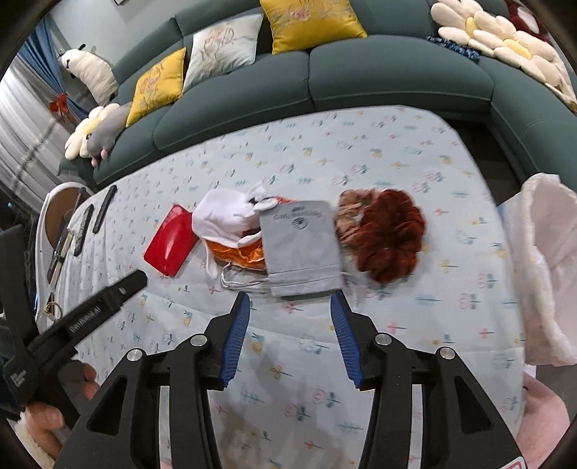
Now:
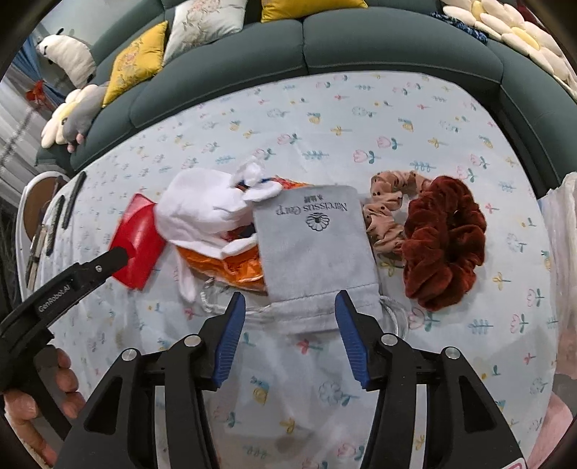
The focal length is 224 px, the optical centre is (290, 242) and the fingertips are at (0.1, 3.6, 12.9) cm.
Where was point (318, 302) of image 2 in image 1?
[299, 274]
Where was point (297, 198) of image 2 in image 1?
[287, 209]
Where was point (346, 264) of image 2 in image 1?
[318, 250]
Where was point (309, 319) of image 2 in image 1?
[292, 285]
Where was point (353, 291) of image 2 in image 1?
[323, 268]
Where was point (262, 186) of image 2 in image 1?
[265, 201]
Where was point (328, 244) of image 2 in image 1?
[306, 237]
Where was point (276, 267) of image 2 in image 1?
[272, 252]
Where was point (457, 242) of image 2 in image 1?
[398, 234]
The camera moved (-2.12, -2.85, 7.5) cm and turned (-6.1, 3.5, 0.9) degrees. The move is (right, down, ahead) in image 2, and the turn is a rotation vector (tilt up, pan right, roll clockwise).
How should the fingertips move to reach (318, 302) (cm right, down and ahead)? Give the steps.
Same point in image 1: (299, 274)
Lens distortion: small
Corrected for the turn = (299, 274) rotated by (6.1, -3.5, -0.9) degrees = (286, 250)
Shift in y = 250 - 302 = -52 px
Pixels from centre = 250 - 242 = 8 px
Depth = (focal length · move down - pixels from centre · move ahead) / shift = (224 · (-2.85) - 8 · 7.5) / (-52) = (-638.4 - 60) / (-52) = -698.4 / (-52) = 13.4 cm
Right of the camera ≈ 1.8 cm
Down from the camera ≈ 3.7 cm
From the fingertips = (right, down, depth) - fingertips = (1.8, 3.7, 13.4) - (0.1, 3.6, 12.9) = (1.7, 0.1, 0.5) cm
Between the fingers? yes
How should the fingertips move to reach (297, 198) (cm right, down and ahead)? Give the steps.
Same point in image 1: (287, 209)
Lens distortion: small
Corrected for the turn = (287, 209) rotated by (6.1, -3.5, -0.9) degrees = (272, 184)
Shift in x = 272 - 297 = -25 px
Pixels from centre = 272 - 290 = -18 px
Depth = (focal length · move right - pixels from centre · move ahead) / shift = (224 · (-2.12) - (-18) · 7.5) / (-25) = (-474.88 - (-135)) / (-25) = -339.88 / (-25) = 13.6 cm
Right of the camera = (x - centre x) · depth / focal length = (297 - 290) · 13.6 / 224 = 0.4 cm
Down from the camera = (y - centre y) · depth / focal length = (198 - 242) · 13.6 / 224 = -2.7 cm
From the fingertips = (right, down, depth) - fingertips = (0.4, -2.7, 13.6) - (0.1, 3.6, 12.9) = (0.3, -6.3, 0.7) cm
Between the fingers? no
